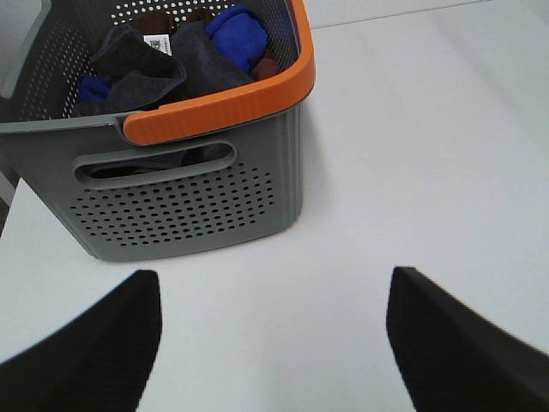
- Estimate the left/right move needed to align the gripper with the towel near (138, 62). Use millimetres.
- left by 132 millimetres
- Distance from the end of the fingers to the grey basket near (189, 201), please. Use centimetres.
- approx. 25 centimetres
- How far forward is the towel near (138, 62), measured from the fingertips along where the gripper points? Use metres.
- approx. 0.35 metres
